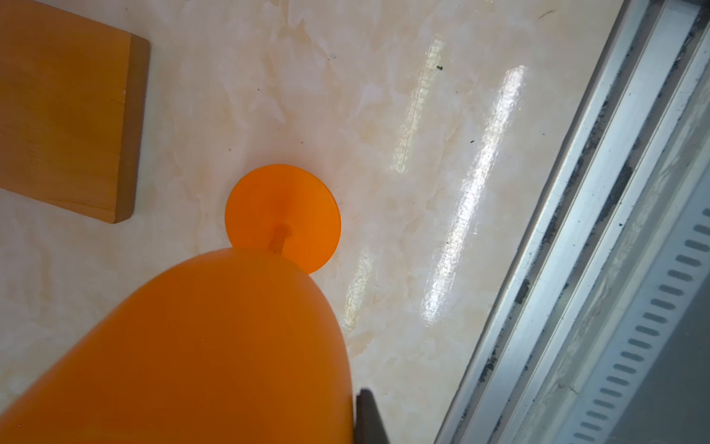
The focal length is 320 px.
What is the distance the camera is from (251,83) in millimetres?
219

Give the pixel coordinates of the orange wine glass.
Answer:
[211, 360]

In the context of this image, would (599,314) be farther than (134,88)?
Yes

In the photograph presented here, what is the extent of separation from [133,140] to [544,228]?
0.981 feet

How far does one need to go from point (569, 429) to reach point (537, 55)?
276 mm

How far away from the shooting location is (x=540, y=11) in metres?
0.201

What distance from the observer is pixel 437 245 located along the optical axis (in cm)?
24.1

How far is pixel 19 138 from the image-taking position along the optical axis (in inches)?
8.47

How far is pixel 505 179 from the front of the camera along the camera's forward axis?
0.227 meters

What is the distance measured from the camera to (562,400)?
0.263 meters

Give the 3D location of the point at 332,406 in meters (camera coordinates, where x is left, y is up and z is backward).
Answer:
(0.005, -0.037, -0.068)

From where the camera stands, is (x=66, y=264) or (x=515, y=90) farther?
(x=66, y=264)

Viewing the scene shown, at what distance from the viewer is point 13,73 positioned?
0.205 m

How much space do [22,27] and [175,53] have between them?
88 millimetres

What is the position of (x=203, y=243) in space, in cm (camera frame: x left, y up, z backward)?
(11.8, -1.6, -24.9)

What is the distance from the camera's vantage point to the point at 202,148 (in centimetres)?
23.2

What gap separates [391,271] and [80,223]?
24.7 cm
